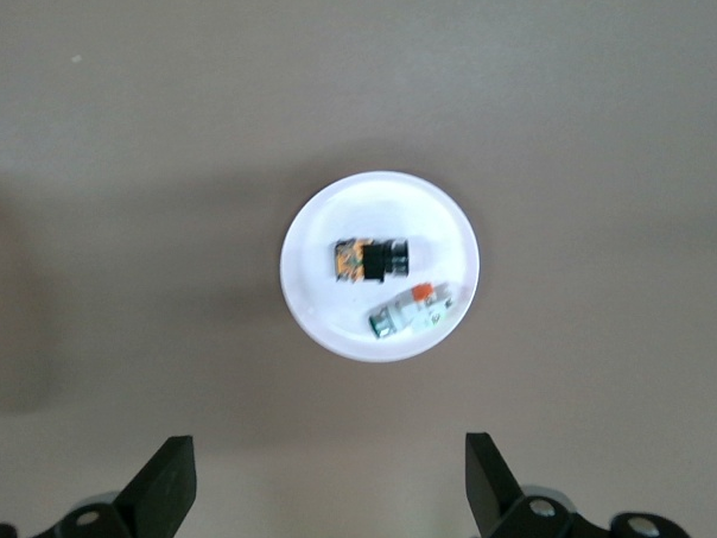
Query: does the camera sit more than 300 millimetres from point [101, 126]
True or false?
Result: true
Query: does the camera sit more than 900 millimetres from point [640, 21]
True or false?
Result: false
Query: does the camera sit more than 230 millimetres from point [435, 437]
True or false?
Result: true
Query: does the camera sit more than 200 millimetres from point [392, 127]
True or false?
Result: true
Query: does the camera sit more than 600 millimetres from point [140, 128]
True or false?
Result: false
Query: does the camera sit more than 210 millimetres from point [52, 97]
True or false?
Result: true
